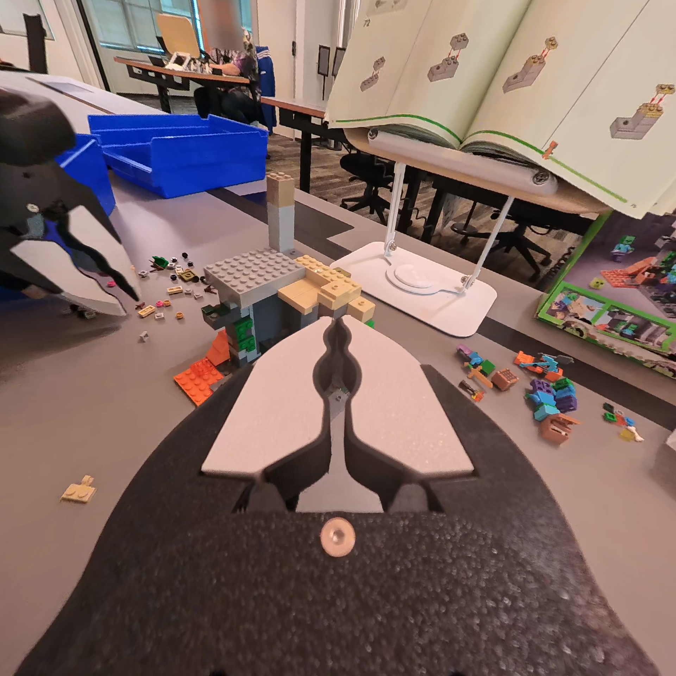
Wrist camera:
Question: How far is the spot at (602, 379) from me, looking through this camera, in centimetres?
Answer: about 32.5 cm

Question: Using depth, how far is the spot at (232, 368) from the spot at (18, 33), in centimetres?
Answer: about 896.2 cm

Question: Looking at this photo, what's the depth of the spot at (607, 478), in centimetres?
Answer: about 23.5 cm

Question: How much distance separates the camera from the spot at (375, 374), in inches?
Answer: about 3.6 in

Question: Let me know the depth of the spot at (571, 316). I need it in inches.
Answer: about 14.5 in

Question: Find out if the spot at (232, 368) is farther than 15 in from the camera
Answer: no

